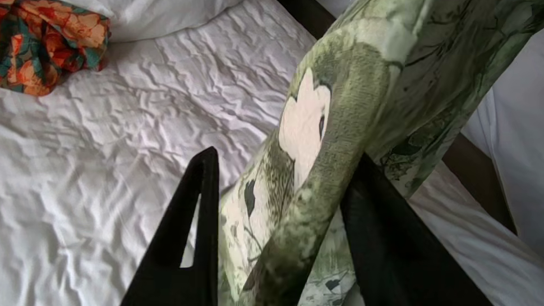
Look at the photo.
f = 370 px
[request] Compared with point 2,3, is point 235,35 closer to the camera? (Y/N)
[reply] N
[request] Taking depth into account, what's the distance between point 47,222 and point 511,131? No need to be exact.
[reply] about 1321 mm
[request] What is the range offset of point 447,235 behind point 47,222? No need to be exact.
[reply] about 173 mm
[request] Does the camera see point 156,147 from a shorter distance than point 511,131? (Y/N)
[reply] Y
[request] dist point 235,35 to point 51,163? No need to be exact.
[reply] about 597 mm
